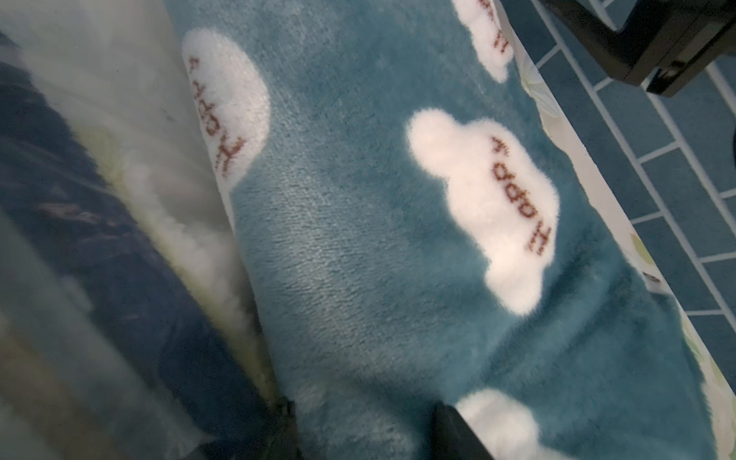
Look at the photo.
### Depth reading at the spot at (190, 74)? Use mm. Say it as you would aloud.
one hundred millimetres

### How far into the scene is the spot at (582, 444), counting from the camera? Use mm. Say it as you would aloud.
one hundred two millimetres

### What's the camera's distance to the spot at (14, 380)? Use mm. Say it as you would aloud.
sixty-two millimetres

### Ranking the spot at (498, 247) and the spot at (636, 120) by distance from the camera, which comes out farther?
the spot at (636, 120)

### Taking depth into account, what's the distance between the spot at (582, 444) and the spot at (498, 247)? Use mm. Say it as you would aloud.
sixty-eight millimetres

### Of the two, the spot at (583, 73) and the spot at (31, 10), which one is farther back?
the spot at (583, 73)

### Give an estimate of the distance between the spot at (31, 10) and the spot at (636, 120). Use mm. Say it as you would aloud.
four hundred eighty-nine millimetres

